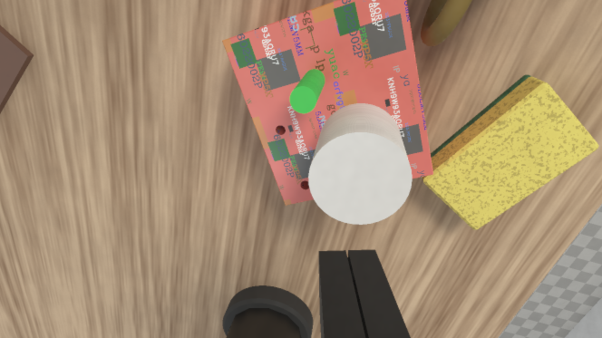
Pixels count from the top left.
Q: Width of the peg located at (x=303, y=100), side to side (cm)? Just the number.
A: 1
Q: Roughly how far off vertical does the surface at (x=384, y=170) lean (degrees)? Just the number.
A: 90
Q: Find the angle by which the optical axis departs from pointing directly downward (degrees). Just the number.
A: 26
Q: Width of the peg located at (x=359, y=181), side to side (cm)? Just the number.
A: 5
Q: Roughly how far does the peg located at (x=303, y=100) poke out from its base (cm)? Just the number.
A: 4
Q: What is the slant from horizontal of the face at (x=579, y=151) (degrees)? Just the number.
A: 0
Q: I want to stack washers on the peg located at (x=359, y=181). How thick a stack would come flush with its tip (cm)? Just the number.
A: 5
